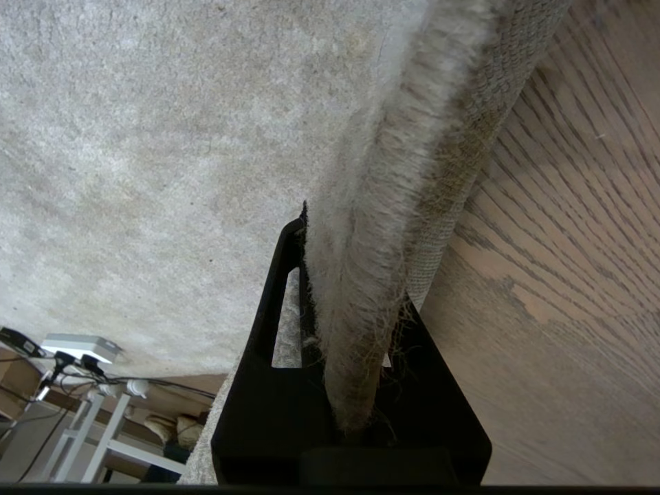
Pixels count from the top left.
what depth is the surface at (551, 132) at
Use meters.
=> The camera is 0.242 m from the surface at (551, 132).
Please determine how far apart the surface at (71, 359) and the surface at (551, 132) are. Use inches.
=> About 35.1 in apart.
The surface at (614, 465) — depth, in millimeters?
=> The camera is 597 mm from the surface at (614, 465).
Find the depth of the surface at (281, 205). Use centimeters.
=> 32.6 cm.
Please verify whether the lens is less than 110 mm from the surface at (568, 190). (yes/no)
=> no
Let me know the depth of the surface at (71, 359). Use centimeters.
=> 82.1 cm from the camera.
